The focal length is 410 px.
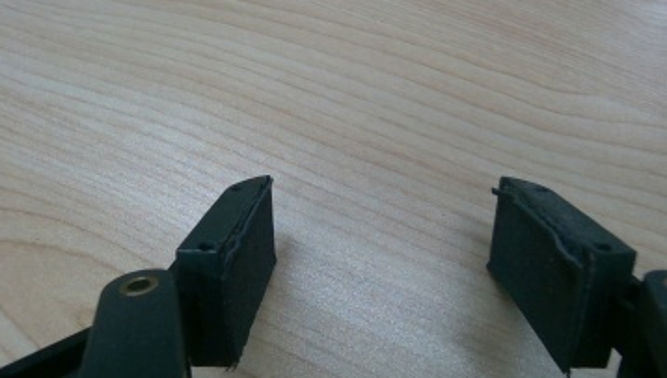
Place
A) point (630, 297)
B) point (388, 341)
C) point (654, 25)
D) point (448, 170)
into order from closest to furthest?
1. point (630, 297)
2. point (388, 341)
3. point (448, 170)
4. point (654, 25)

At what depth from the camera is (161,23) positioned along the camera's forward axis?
0.509 feet

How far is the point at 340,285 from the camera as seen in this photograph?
0.104 meters

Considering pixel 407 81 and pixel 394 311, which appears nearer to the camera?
pixel 394 311

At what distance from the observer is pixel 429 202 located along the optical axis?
115mm

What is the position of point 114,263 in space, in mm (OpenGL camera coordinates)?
(-58, -20, -110)

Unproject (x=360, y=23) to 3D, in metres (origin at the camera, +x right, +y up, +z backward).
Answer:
(0.010, 0.063, -0.152)

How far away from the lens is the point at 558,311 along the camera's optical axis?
0.227 ft

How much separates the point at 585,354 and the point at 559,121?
0.084 m

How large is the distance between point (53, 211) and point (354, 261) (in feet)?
0.285

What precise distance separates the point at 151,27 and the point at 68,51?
0.100 ft

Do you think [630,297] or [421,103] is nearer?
[630,297]

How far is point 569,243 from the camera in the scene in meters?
0.066

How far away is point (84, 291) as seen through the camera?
4.18 inches

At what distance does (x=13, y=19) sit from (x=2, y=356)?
0.129 metres

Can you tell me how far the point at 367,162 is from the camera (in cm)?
12.2

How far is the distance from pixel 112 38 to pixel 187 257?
4.85 inches

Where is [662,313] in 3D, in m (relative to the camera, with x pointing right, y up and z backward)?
(0.045, -0.017, -0.054)

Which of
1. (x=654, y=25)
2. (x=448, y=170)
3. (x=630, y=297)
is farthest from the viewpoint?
(x=654, y=25)

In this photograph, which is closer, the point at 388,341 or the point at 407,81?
the point at 388,341

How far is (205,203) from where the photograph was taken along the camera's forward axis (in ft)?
0.384

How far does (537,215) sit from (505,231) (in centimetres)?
1.1

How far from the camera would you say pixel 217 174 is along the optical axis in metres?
0.122
